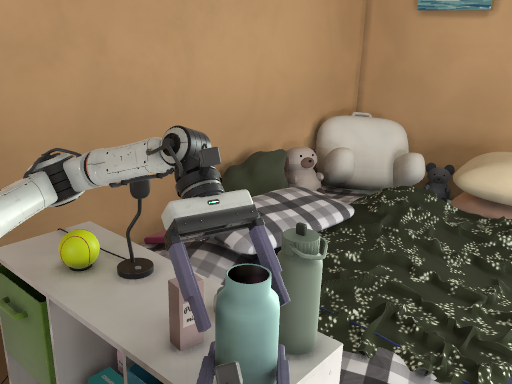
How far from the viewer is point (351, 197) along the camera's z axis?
2.554 m

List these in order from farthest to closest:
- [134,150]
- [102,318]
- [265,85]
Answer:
[265,85]
[102,318]
[134,150]

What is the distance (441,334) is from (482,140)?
1.650 m

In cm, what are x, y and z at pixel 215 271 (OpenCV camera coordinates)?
(-13.7, 26.9, 163.2)

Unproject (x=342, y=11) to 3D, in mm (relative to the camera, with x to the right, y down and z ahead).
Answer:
(492, -1027, 2740)

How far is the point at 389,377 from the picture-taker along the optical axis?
1158mm

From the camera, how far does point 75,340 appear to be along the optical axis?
46.84 inches

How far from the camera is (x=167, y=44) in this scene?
1874 mm

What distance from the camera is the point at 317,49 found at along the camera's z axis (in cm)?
264.0

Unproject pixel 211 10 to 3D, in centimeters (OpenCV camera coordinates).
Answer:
(-18.5, -75.6, 200.4)

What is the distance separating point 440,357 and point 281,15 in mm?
1737

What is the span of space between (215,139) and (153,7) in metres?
0.635

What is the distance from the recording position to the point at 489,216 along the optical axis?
7.502 ft

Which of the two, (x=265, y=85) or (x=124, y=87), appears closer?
(x=124, y=87)

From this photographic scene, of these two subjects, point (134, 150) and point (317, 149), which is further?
point (317, 149)

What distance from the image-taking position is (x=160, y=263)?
1.247 meters

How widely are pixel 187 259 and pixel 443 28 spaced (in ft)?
8.251

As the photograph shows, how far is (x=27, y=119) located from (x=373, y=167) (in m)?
1.799

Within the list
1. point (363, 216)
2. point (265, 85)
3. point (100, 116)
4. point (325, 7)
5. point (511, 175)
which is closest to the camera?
point (100, 116)

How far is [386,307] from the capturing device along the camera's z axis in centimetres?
136.7

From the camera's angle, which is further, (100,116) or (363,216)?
(363,216)

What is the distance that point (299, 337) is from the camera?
890 mm

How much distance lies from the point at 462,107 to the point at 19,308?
7.903ft
